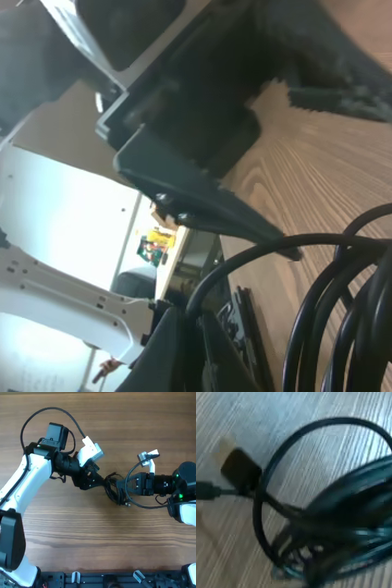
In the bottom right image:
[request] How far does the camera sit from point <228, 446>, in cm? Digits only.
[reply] 25.3
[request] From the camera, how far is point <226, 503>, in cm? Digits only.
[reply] 24.2
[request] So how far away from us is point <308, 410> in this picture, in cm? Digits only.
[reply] 29.3
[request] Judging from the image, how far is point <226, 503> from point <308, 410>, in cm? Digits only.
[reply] 11.3
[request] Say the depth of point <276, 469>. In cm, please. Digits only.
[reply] 26.6
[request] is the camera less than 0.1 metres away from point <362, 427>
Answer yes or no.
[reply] No
